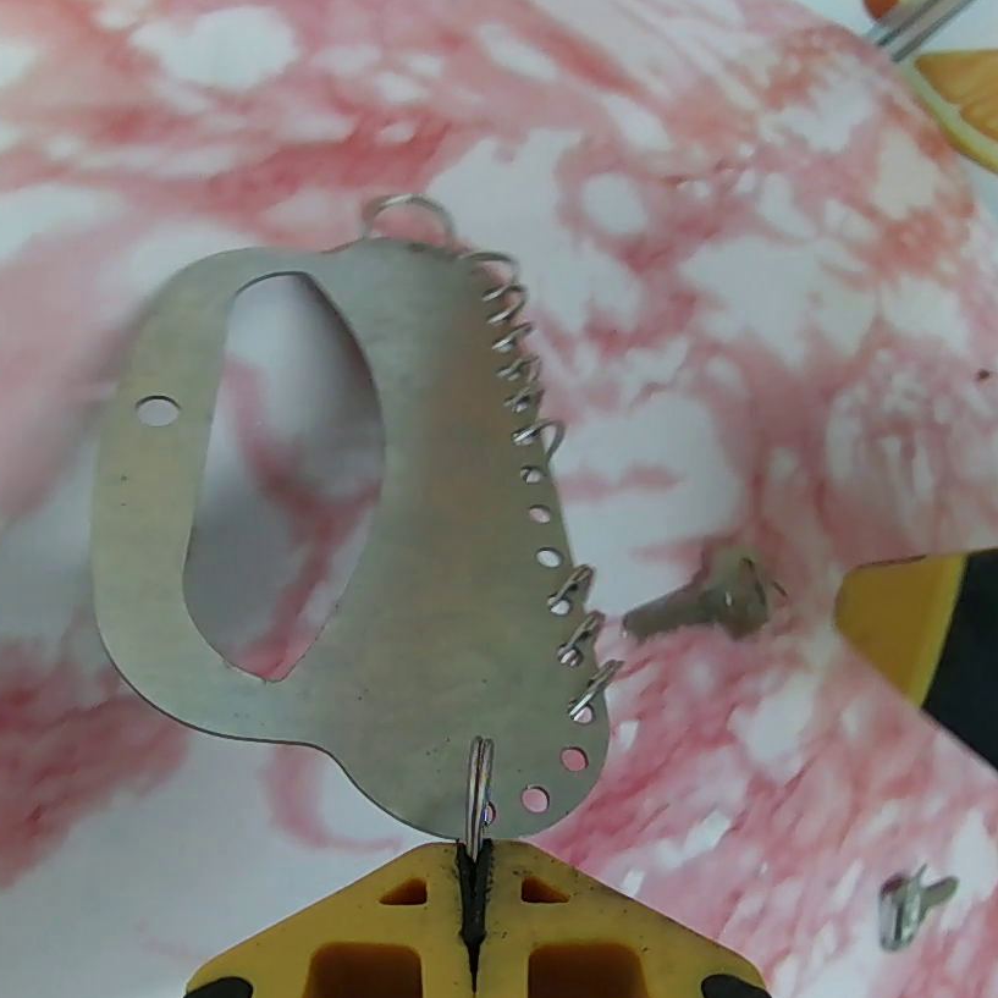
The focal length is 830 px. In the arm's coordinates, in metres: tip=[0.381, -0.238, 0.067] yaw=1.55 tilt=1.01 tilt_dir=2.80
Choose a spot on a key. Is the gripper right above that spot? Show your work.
Key: pixel (727, 594)
Going straight down, the gripper lands at: (286, 847)
Error right in the image: about 0.121 m
Error up in the image: about 0.066 m
Image right, in the arm's axes = (cos(yaw), sin(yaw)) = (cos(1.55), sin(1.55)) = (0.021, 1.000)
Image up, in the arm's axes = (-sin(yaw), cos(yaw)) = (-1.000, 0.021)
Move = error right * image right + error up * image up = 0.121 * (0.021, 1.000) + 0.066 * (-1.000, 0.021) = (-0.063, 0.122) m
New position = tip + move = (0.381, -0.238) + (-0.063, 0.122) = (0.318, -0.116) m
Length of the move = sqrt((-0.063)^2 + 0.122^2) = 0.137 m
Lined up (within 0.02 m)? 0.137 >= 0.02, so no
